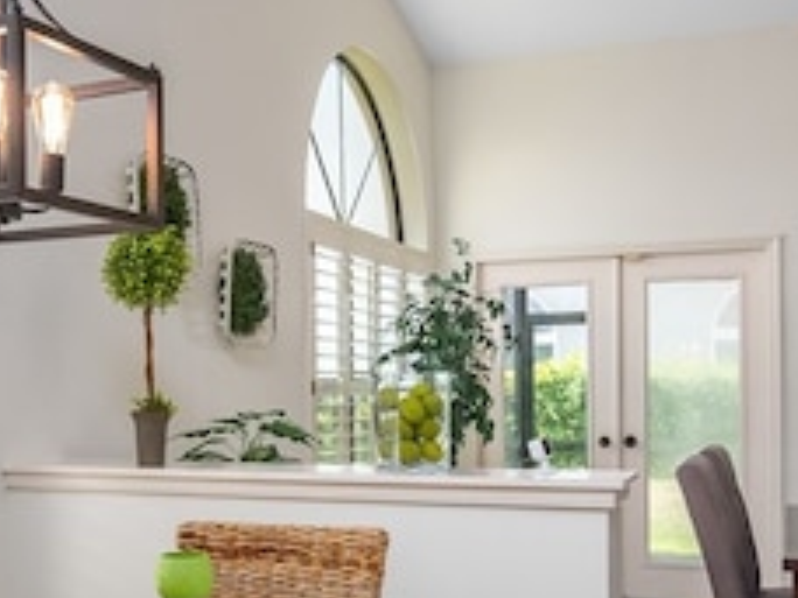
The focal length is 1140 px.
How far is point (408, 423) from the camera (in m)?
2.97
